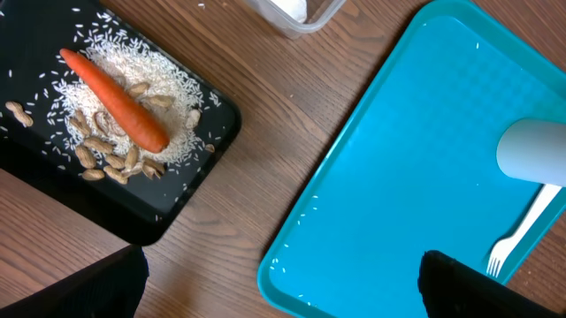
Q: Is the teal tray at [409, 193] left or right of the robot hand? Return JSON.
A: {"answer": "right"}
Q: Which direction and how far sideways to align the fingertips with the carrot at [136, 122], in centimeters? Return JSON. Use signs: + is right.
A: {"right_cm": -14.3}
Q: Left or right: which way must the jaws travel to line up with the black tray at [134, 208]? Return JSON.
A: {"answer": "left"}
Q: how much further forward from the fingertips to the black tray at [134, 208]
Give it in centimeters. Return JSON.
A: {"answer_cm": 19.9}
